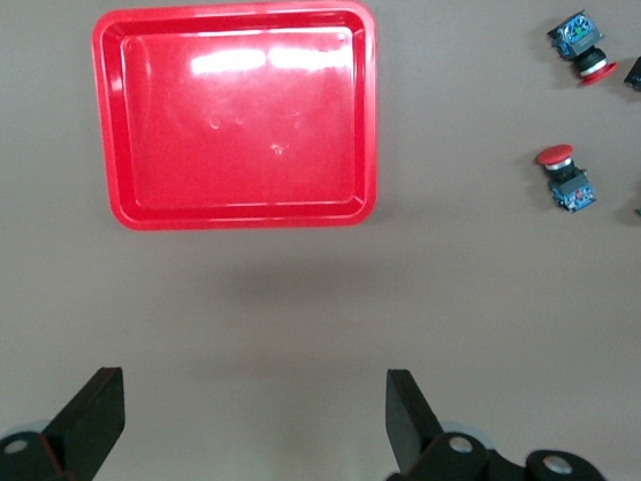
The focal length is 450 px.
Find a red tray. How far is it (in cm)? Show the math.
Position in the image: (236, 114)
Edge pixels: (101, 123), (376, 111)
Size in pixels = √((376 − 101)² + (123 − 111)²) = 275 px
Real size ≈ 33.2 cm
Distance from the camera = focal length × real size / size in pixels = 450 × 33.2 / 275 = 54.3 cm
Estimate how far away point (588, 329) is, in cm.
60.9
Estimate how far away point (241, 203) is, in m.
0.590
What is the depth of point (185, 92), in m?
0.560
